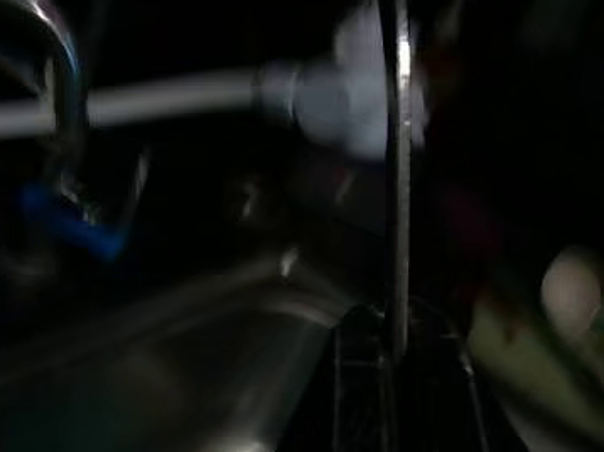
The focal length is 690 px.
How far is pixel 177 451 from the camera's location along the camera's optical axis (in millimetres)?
565

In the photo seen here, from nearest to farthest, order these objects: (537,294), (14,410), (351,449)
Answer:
(351,449) < (14,410) < (537,294)

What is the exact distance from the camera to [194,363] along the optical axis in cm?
53.7

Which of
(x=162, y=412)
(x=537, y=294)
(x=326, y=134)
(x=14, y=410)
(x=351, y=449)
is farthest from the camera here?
(x=537, y=294)

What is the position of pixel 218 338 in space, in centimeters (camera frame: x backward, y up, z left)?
(-54.8, -8.9, 6.7)

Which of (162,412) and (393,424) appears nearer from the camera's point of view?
(393,424)

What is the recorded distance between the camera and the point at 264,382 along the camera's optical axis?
60.4 cm

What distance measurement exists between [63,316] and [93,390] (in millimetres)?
54

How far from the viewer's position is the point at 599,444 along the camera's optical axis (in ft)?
1.84

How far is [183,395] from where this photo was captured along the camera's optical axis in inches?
21.32

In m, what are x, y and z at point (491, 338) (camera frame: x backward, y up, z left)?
(-0.677, -0.112, -0.190)

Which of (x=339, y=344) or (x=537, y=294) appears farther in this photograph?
(x=537, y=294)

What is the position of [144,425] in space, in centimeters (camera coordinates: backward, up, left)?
(-51.9, -15.1, 11.9)

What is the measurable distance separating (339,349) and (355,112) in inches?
8.42

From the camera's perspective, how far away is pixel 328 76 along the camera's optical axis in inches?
11.69

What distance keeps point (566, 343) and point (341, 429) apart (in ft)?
2.12

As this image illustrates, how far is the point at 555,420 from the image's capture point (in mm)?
568

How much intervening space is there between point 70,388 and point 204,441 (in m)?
0.18

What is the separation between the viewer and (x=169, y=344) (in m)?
0.50

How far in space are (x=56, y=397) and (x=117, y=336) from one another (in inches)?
2.14

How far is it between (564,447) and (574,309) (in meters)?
0.17

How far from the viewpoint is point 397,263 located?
0.10m

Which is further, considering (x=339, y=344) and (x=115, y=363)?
(x=115, y=363)
